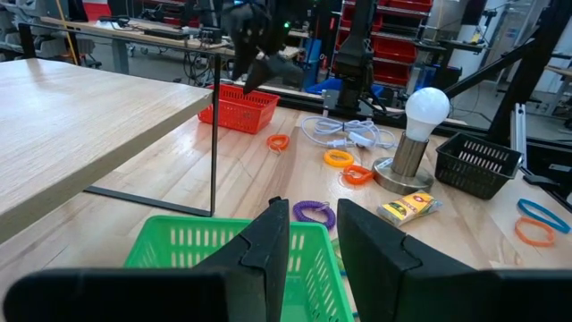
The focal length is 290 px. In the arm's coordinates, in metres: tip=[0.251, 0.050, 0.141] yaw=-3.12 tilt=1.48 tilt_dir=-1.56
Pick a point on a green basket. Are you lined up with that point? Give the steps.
Green basket: pixel (177, 240)
Where the gripper would land if lowered vertically: below the picture
Offset right in the picture ≈ -0.098 m
Offset up in the picture ≈ 0.108 m
Picture right, in the arm's axes = (cos(yaw), sin(yaw)) = (cos(-3.12), sin(-3.12)) = (-1.000, -0.022)
Picture up, in the arm's axes = (-sin(yaw), cos(yaw)) = (0.022, -1.000)
Move = offset right × picture right + offset up × picture up = -0.098 × (-1.000, -0.022) + 0.108 × (0.022, -1.000) = (0.100, -0.106) m
Goal = tip + move = (0.251, 0.050) + (0.100, -0.106) = (0.351, -0.056) m
Distance to move = √(0.100² + (-0.106)²) = 0.146 m
Lined up (within 0.02 m)? 0.146 ≥ 0.02, so no
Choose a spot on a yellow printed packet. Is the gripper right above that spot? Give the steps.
Yellow printed packet: pixel (417, 204)
Where the gripper would land if lowered vertically: below the picture
Offset right in the picture ≈ 0.177 m
Offset up in the picture ≈ 0.238 m
Picture right, in the arm's axes = (cos(yaw), sin(yaw)) = (cos(-3.12), sin(-3.12)) = (-1.000, -0.022)
Picture up, in the arm's axes = (-sin(yaw), cos(yaw)) = (0.022, -1.000)
Move = offset right × picture right + offset up × picture up = 0.177 × (-1.000, -0.022) + 0.238 × (0.022, -1.000) = (-0.172, -0.242) m
Goal = tip + move = (0.251, 0.050) + (-0.172, -0.242) = (0.079, -0.192) m
Distance to move = √((-0.172)² + (-0.242)²) = 0.297 m
Lined up (within 0.02 m)? 0.297 ≥ 0.02, so no
